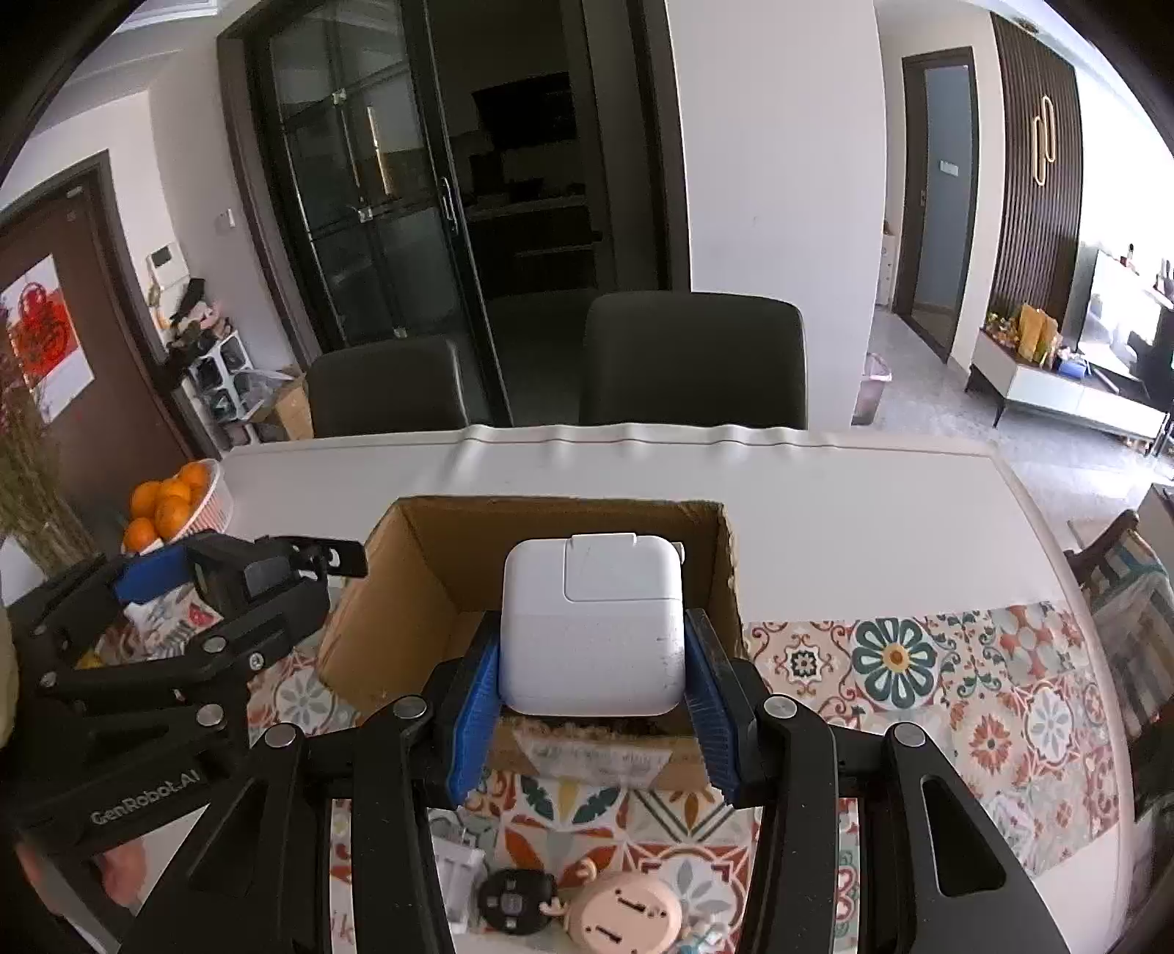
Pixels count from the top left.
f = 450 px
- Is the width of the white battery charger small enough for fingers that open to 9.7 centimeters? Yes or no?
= Yes.
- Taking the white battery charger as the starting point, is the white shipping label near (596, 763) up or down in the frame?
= down
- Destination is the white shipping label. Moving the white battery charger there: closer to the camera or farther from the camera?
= farther
